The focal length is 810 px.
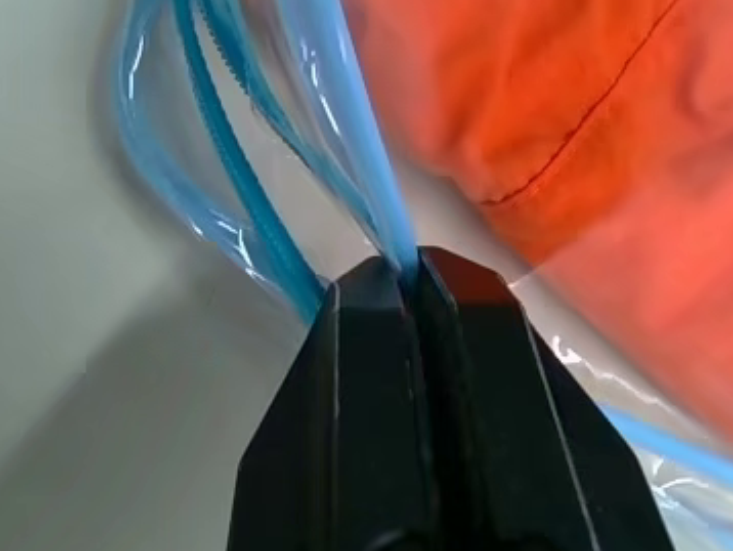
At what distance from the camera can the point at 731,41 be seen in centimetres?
16.5

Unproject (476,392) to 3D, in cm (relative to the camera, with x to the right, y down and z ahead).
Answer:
(0.9, 0.9, 6.7)

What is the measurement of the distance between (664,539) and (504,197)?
0.083 metres

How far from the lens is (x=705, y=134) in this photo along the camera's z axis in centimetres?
15.9

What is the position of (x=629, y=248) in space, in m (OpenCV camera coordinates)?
(0.048, -0.005, 0.150)

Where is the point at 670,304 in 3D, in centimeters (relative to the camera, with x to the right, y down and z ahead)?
(5.7, 0.5, 15.5)

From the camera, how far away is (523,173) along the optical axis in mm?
139

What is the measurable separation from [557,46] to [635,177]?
2.8 cm

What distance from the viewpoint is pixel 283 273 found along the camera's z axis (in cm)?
11.1

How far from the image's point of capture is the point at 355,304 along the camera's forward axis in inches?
3.06

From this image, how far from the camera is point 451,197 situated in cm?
14.3

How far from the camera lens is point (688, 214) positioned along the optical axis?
0.508 feet

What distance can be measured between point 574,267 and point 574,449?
86 mm

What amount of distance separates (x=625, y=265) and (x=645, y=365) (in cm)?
2.2

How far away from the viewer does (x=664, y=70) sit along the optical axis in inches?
6.15

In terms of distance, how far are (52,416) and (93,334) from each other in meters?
0.012

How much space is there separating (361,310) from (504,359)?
1.4 cm

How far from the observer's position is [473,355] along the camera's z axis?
0.071 meters
